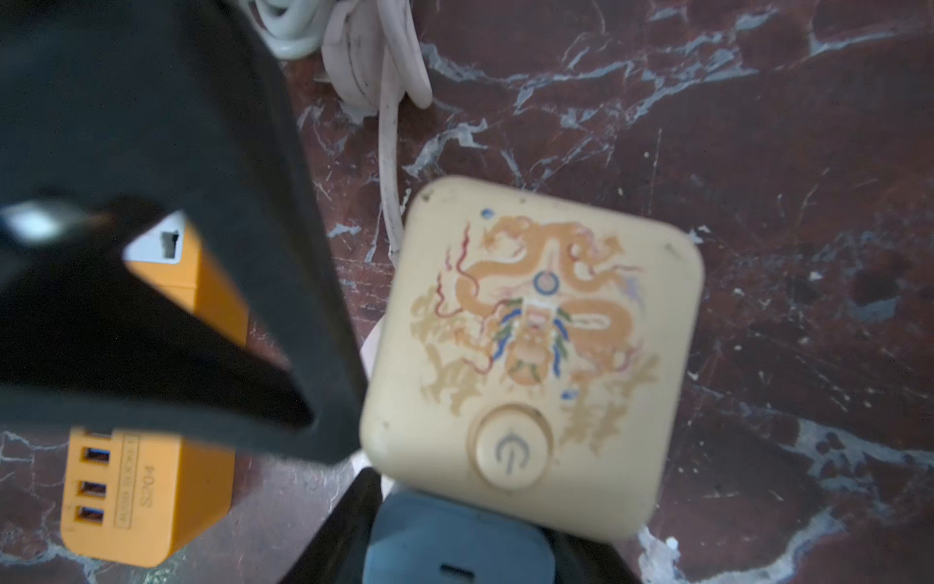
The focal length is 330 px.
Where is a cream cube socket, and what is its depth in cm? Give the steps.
Pixel: (530, 354)
Edges: (382, 324), (679, 393)
Apparent size = sqrt((679 - 382)^2 + (393 - 324)^2) = 305 px
Physical size ≈ 5.6 cm
Distance = focal length * physical size / apparent size = 330 * 5.6 / 305 = 6.1 cm
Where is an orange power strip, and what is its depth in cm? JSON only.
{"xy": [151, 495], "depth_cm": 12.9}
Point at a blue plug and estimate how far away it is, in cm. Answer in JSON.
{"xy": [430, 541], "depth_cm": 7.2}
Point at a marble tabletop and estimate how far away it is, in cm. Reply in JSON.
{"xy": [759, 152], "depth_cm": 13.9}
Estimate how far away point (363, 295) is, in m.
0.154
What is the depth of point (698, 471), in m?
0.138
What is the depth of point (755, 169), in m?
0.139
